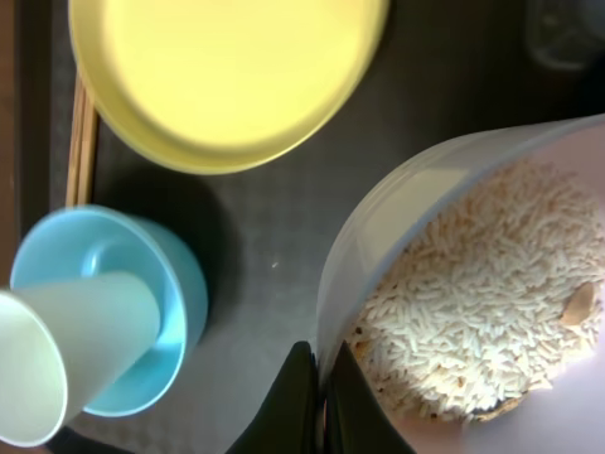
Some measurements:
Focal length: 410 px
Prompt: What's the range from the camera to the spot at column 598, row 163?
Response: It's about 11.3 cm away.

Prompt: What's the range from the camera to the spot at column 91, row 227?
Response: It's about 25.1 cm away.

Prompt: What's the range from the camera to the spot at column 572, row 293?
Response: It's about 13.1 cm away.

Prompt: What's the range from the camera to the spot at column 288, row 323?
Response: It's about 25.1 cm away.

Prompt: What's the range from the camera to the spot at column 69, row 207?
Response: It's about 28.5 cm away.

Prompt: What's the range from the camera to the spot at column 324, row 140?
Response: It's about 23.0 cm away.

